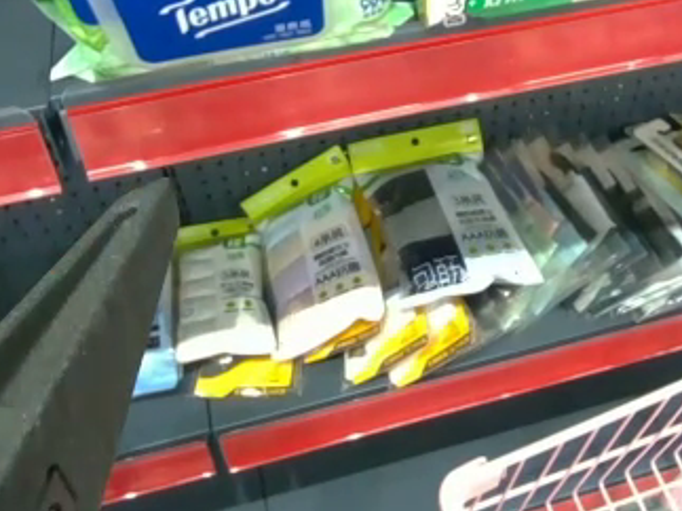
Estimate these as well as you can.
What's the camera's distance to the spot at column 163, row 408?
691 millimetres
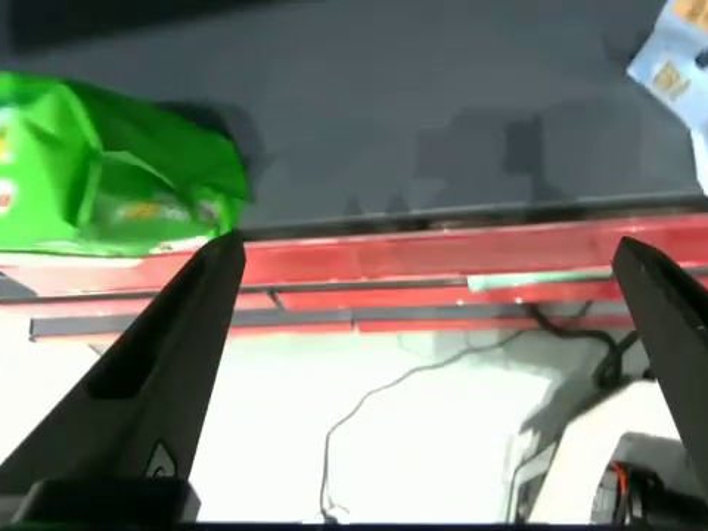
What's the camera's distance to the spot at column 696, row 74?
188 millimetres
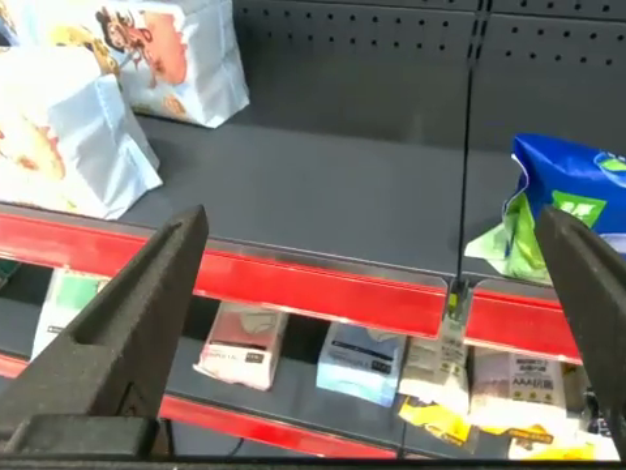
What's the camera's distance to the cartoon packs near column 33, row 124?
249 millimetres
